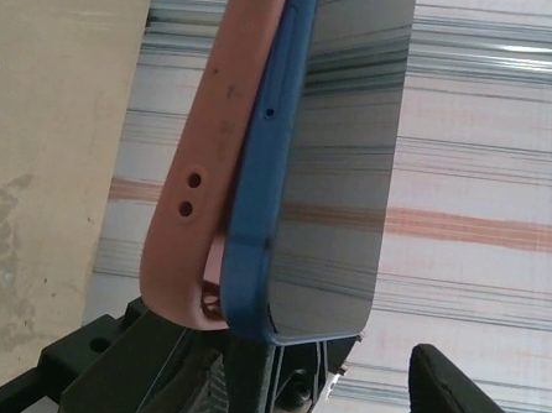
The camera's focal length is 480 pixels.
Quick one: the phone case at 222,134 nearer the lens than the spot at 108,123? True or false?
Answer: true
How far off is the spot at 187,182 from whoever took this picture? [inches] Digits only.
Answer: 3.0
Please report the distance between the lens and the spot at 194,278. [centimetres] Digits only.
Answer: 7.6
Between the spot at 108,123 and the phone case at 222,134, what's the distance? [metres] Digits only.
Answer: 0.574
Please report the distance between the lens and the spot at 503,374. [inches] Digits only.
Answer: 23.5
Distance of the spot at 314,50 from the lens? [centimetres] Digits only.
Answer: 8.0
